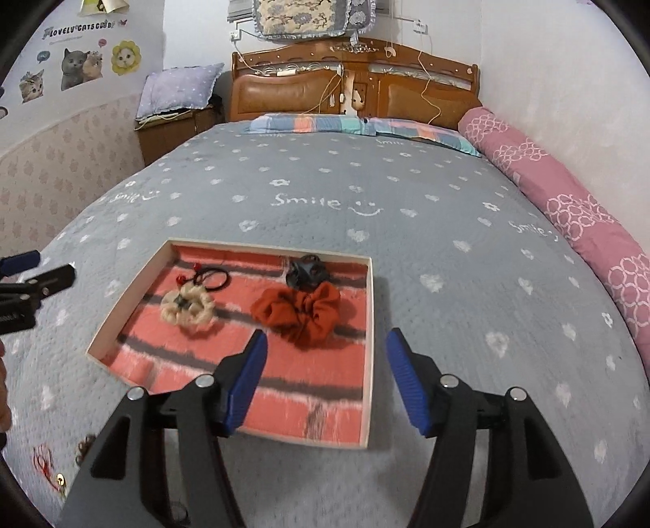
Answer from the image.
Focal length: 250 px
the orange scrunchie at (303, 318) how wide
(A) 0.373 m
(B) 0.178 m
(C) 0.085 m
(D) 0.779 m
-> C
Distance, the cream scrunchie at (202, 305) to the pillow at (407, 129)?
(A) 6.941 m
(B) 2.322 m
(C) 1.343 m
(D) 4.015 m
-> C
What's the distance from my viewpoint to the cream scrunchie at (202, 305)?
(A) 0.170 m
(B) 0.285 m
-> B
From where this photo was taken, how far away is the pillow at (407, 129)?
(A) 0.717 m
(B) 0.436 m
(C) 1.177 m
-> C
Camera distance of the orange scrunchie at (303, 318)?
(A) 0.567 m
(B) 0.120 m
(C) 0.260 m
-> C
